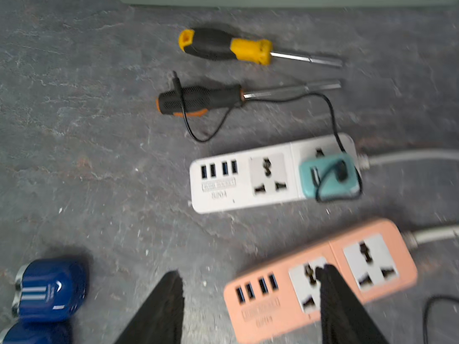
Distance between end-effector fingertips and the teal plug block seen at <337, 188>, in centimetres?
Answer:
Approximately 13.0 cm.
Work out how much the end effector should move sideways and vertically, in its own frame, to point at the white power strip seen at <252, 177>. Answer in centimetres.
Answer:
Right by 0.3 cm, then down by 6.5 cm.
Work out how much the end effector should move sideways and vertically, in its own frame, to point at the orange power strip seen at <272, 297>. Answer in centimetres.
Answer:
Right by 2.0 cm, then down by 13.5 cm.
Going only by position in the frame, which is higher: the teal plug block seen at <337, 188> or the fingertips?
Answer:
The teal plug block seen at <337, 188>.
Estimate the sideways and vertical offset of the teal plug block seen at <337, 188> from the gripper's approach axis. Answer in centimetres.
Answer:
Right by 6.4 cm, then down by 3.8 cm.
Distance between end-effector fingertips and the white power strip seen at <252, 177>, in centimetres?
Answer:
Approximately 17.1 cm.
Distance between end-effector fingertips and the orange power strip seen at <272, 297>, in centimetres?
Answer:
Approximately 16.6 cm.
